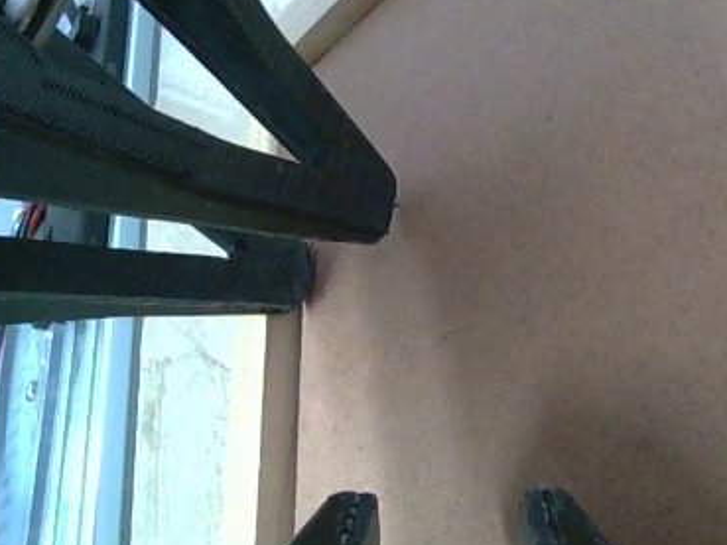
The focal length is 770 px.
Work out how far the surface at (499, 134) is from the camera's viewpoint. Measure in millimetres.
approx. 130 mm
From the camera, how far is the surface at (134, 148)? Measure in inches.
approx. 4.2 in
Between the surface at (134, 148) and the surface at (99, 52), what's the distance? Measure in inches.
approx. 12.4 in
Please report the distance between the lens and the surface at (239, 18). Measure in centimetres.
approx. 12.7 cm
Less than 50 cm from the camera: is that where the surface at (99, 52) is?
yes
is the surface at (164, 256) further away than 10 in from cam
no
